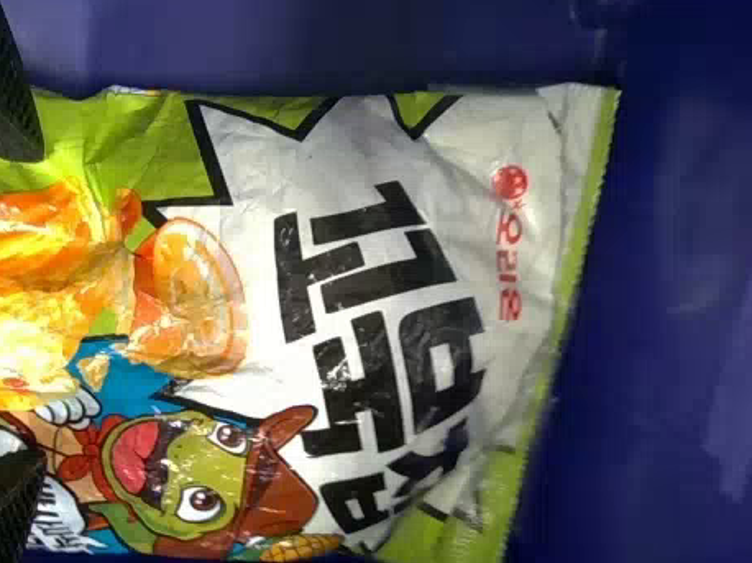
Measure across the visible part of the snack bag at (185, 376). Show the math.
Physical size ≈ 13.8 cm
Edges: (180, 555), (194, 97)
Size in pixels = √((194 − 180)² + (555 − 97)²) = 458 px
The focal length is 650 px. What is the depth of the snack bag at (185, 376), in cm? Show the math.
Depth = focal length × physical size / size in pixels = 650 × 13.8 / 458 = 19.6 cm
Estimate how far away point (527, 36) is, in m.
0.206
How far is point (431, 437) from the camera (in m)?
0.194
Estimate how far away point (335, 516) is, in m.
0.198
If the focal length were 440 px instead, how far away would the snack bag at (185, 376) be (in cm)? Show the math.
Depth = focal length × physical size / size in pixels = 440 × 13.8 / 458 = 13.3 cm
